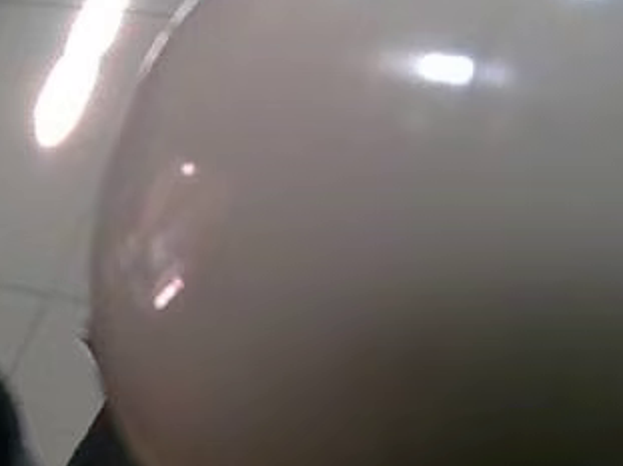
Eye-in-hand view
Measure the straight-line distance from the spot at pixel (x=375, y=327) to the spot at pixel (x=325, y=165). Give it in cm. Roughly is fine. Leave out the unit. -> 1
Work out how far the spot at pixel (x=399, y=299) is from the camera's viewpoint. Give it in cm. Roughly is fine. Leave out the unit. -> 5
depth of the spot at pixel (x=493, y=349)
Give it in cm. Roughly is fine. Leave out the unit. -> 5
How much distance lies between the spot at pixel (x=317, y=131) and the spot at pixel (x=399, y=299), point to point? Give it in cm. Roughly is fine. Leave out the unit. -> 1
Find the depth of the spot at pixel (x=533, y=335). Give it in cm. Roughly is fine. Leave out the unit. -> 5
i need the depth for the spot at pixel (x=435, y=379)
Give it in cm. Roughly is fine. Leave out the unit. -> 5
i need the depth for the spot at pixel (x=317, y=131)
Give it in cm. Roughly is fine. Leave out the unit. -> 5
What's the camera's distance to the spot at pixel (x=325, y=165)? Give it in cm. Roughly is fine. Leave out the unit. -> 5
